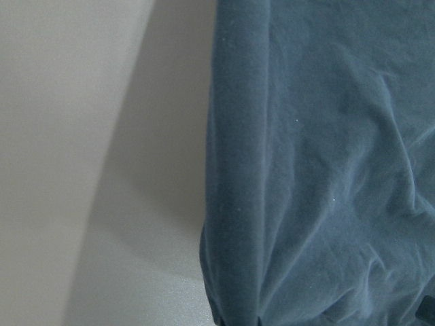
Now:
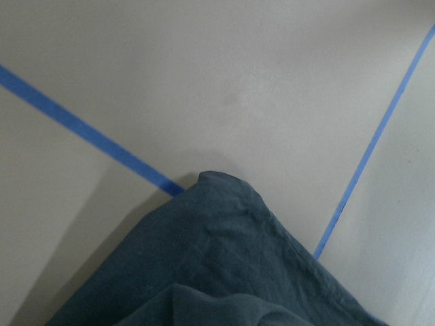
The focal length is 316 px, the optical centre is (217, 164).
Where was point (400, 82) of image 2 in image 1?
out of view
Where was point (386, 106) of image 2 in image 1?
out of view
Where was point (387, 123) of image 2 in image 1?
out of view
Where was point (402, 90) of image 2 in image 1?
out of view
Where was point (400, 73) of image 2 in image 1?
out of view
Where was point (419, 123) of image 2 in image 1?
out of view
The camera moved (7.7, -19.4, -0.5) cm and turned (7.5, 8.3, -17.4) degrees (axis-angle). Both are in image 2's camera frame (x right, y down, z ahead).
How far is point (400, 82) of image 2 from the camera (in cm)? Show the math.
Same point in image 1: out of view, so can't triangulate
Depth ≈ 36.6 cm
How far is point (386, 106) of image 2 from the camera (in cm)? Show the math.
Same point in image 1: out of view, so can't triangulate
Depth ≈ 35.8 cm
